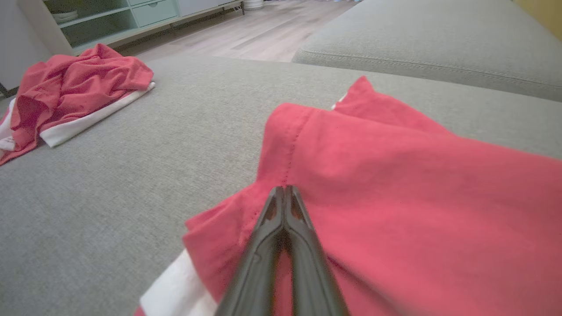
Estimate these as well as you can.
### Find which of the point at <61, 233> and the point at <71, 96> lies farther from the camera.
That would be the point at <71, 96>.

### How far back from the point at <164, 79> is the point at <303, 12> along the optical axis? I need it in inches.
87.1 inches more distance.

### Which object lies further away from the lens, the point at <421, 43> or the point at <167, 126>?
Farther: the point at <421, 43>

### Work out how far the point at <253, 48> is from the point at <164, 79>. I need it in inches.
~60.8 inches

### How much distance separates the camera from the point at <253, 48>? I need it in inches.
The point at <253, 48> sits about 63.3 inches away.

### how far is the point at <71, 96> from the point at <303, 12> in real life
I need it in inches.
Somewhere around 117.7 inches.

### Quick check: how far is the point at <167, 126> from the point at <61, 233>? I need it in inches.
Around 4.4 inches.

